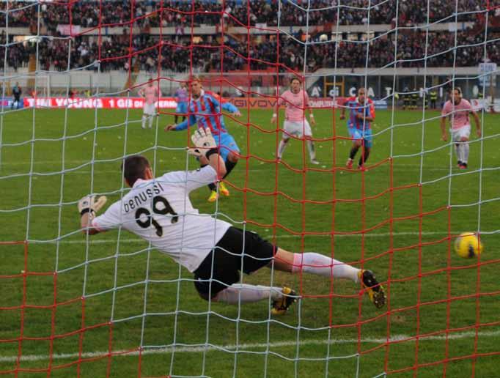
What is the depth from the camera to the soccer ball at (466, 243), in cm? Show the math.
Opposite edges: (453, 245), (482, 245)
Real size across the line of sight ≈ 28.3 cm
Apparent size = 482 - 453 = 29 px
Focal length ≈ 710 px
Depth = focal length · real size / apparent size = 710 · 28.3 / 29 = 692.9 cm
